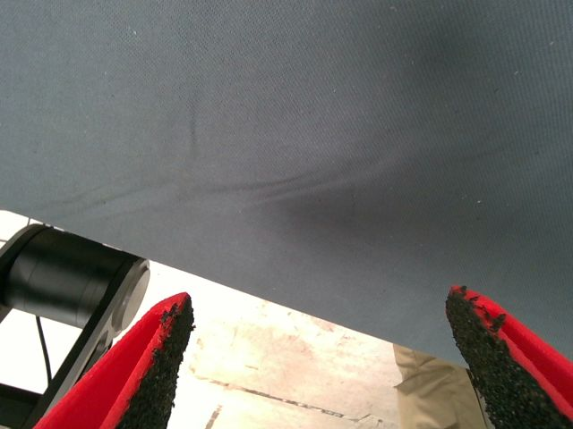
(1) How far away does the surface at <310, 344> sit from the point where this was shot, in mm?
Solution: 1969
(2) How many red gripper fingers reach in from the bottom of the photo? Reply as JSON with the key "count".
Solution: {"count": 2}
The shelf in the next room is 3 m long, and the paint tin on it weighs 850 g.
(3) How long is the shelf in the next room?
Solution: The shelf is 3 m long.
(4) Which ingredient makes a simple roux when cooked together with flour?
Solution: A fat such as butter is cooked with flour to make a roux.
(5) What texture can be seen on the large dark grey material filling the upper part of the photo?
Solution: It has a fine ribbed weave of thin, closely spaced lines, with a few soft creases.
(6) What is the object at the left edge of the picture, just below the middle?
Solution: It is a smooth black cylinder with a flat, flange-like end, which looks like part of some equipment.
